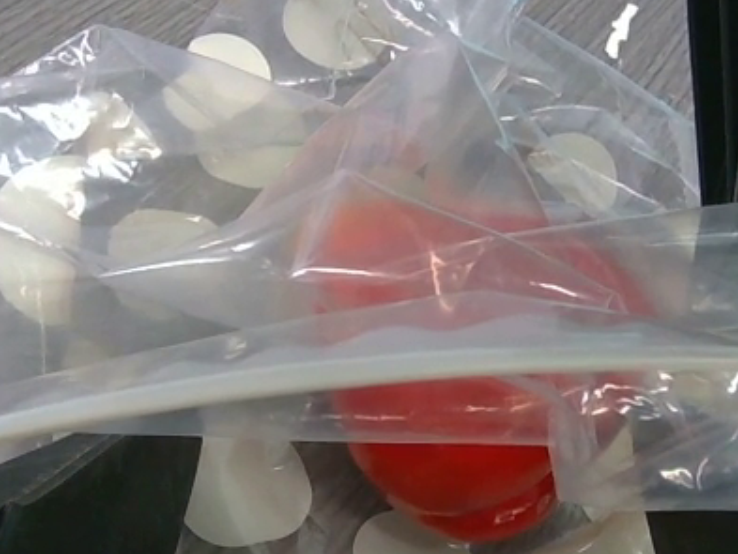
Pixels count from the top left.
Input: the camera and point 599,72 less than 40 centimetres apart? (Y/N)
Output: Y
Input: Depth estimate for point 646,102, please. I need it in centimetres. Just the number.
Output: 23.5
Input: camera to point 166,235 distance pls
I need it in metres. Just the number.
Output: 0.188
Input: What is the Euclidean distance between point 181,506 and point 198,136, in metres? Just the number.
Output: 0.101
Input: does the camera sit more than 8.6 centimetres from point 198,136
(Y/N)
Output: Y
